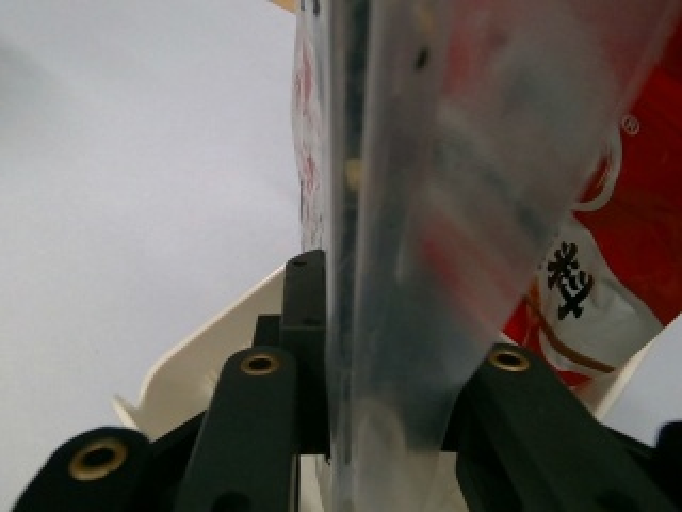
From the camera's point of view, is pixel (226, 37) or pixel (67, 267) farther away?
Pixel (226, 37)
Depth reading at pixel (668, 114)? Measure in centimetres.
11.8 centimetres
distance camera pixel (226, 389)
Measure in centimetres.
6.7 centimetres
